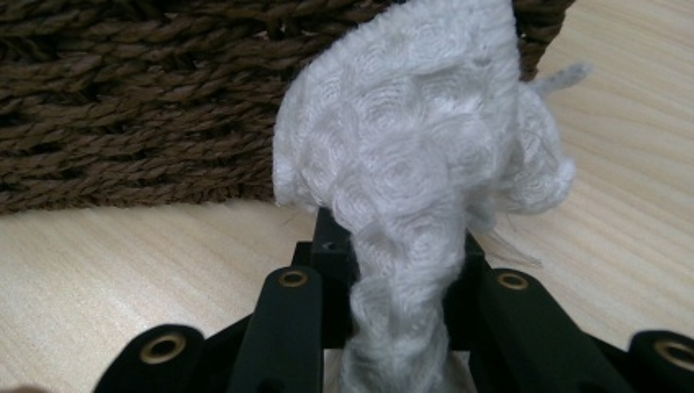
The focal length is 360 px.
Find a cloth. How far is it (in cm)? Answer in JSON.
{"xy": [418, 138], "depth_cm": 6.5}
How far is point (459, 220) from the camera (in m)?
0.067
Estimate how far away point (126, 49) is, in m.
0.076
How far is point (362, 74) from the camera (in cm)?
6.4
